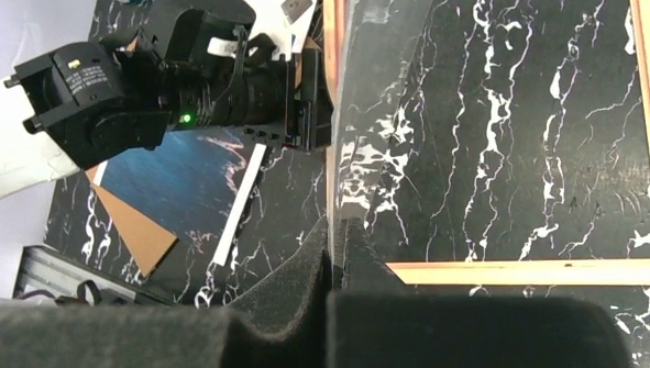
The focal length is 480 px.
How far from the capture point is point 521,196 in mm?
445

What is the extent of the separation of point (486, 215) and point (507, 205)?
0.074 feet

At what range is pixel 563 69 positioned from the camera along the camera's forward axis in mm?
435

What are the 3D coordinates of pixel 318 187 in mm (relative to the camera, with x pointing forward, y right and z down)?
(565, -7, 4)

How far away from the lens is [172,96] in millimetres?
368

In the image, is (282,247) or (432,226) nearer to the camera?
(432,226)

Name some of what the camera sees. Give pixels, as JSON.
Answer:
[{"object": "clear sheet", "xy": [379, 34]}]

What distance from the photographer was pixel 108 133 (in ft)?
1.139

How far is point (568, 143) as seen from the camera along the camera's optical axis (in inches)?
16.81

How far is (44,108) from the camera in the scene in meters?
0.329

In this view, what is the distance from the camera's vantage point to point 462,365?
0.102 feet

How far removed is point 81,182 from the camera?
0.798m

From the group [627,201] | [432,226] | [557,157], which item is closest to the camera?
[627,201]

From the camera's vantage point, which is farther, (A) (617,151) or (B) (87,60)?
(A) (617,151)

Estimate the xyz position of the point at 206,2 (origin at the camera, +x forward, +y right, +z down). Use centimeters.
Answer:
(34.4, -8.4, -13.0)

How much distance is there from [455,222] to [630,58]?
221mm

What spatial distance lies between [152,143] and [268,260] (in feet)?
0.848

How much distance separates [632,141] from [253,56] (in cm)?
34.7
